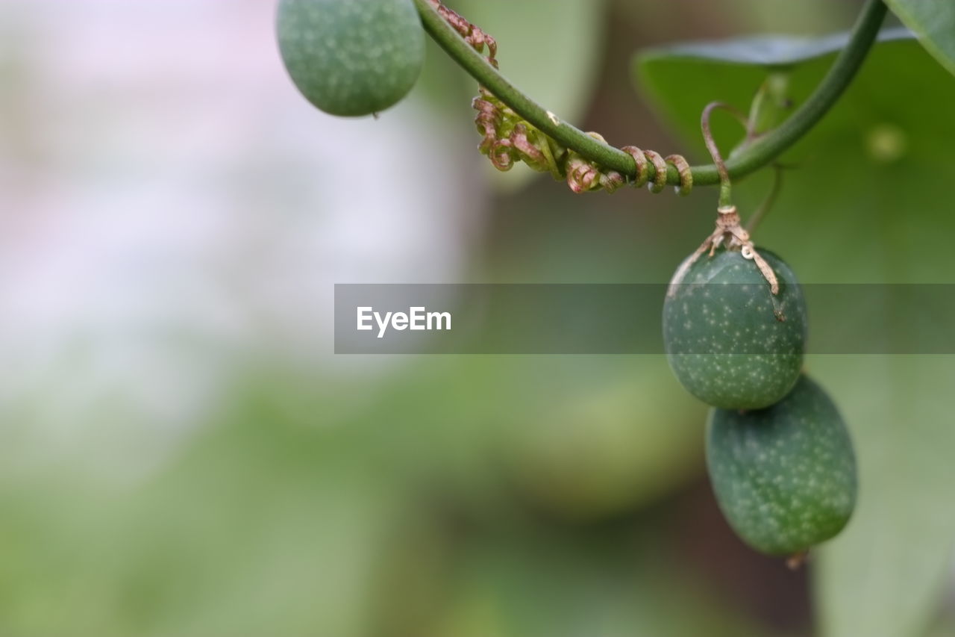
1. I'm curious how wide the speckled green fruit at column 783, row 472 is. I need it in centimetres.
1.2 centimetres
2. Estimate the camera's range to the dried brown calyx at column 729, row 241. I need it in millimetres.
118 millimetres
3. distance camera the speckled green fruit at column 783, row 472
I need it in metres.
0.125 metres
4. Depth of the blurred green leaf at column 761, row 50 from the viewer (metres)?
0.145 metres
